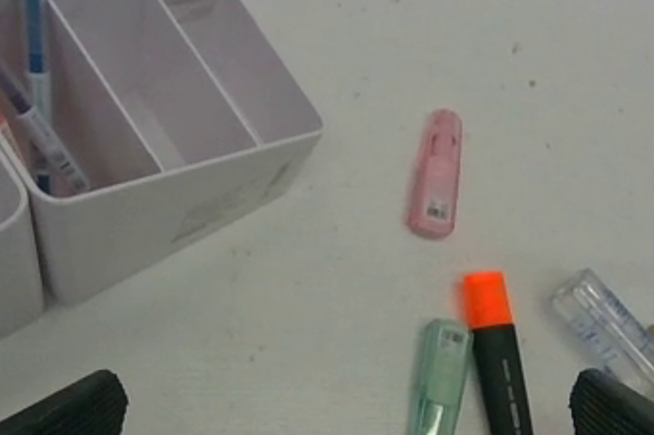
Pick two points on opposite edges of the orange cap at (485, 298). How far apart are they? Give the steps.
Actual size ≈ 3.1 cm
Edges: (480, 272), (491, 324)
Apparent size = √((491 - 480)² + (324 - 272)²) = 53 px
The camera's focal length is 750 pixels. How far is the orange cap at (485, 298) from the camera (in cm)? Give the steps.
Distance from the camera = focal length × actual size / apparent size = 750 × 3.1 / 53 = 43.9 cm
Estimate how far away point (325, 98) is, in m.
0.451
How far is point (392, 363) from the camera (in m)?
0.416
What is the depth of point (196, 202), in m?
0.334
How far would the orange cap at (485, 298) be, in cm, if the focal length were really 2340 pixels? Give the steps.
Distance from the camera = focal length × actual size / apparent size = 2340 × 3.1 / 53 = 136.9 cm
